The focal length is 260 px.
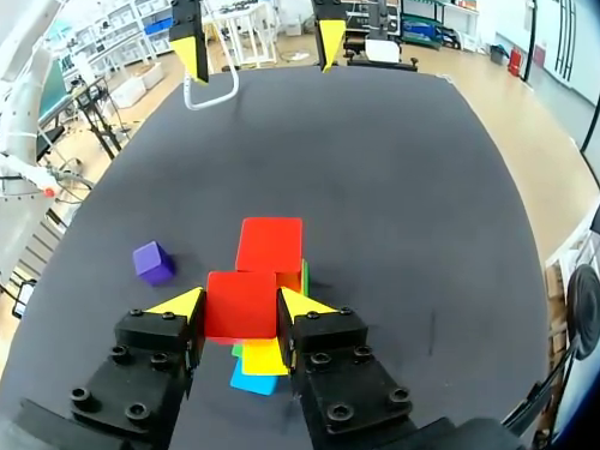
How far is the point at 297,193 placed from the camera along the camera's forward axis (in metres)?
0.291

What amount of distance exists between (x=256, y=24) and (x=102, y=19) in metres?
3.416

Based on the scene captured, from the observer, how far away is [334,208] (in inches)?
10.94

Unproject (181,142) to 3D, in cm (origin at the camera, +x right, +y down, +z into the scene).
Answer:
(-19.1, -13.6, 36.8)

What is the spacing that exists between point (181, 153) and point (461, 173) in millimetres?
415

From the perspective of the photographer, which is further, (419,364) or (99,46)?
(99,46)

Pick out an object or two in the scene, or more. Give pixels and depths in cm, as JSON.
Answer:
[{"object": "red cube", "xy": [240, 301], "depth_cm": 9.6}]

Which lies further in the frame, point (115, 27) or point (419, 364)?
point (115, 27)

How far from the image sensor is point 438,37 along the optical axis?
262.3 cm

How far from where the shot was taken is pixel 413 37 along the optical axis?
102.51 inches

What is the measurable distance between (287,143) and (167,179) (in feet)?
0.589

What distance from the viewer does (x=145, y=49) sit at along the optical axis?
9.219 feet

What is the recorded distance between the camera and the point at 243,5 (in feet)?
5.291

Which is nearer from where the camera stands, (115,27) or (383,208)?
(383,208)

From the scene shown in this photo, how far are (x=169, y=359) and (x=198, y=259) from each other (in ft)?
0.649

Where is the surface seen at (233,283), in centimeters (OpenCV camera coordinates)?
(-2.6, 2.4, 10.0)

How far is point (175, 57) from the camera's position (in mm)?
3023

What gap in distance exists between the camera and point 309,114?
1.253ft
